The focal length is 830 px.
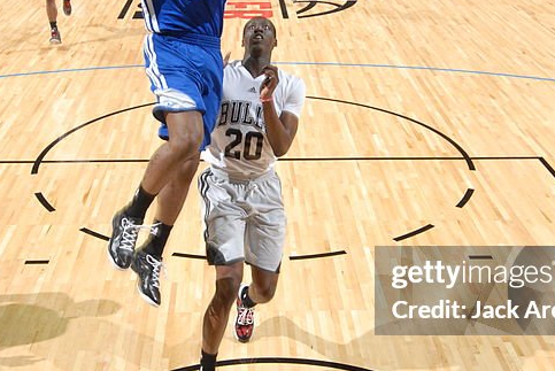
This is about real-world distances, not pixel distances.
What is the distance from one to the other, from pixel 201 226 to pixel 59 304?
1.36 meters

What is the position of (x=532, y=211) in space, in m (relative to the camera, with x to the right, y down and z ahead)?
(1.90, 0.19, 6.27)

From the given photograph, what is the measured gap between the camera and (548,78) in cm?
926

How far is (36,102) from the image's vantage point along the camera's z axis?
27.5 feet

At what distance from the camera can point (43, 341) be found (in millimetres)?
4722

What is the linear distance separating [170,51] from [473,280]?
2510 mm

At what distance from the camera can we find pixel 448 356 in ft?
15.3

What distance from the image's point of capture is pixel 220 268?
3.93 meters

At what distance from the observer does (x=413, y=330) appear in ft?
16.0

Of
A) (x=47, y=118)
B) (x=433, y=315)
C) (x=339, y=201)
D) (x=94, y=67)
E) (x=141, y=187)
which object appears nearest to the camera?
(x=141, y=187)

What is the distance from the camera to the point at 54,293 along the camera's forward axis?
519 cm

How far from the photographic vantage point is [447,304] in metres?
5.14

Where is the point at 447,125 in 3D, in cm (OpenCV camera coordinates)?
(160, -56, 787)

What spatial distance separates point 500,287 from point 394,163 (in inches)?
76.9

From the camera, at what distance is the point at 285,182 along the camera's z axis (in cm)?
676

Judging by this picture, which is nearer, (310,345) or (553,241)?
(310,345)

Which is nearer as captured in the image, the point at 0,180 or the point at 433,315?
the point at 433,315

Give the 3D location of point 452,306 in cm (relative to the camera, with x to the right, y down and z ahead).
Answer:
(106, 73, 513)

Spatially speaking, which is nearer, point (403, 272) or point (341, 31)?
point (403, 272)

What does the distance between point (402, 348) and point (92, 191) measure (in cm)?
294

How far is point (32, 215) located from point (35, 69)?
12.3 ft

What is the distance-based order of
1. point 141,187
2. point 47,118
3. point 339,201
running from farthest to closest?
1. point 47,118
2. point 339,201
3. point 141,187

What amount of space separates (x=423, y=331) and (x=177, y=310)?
57.5 inches
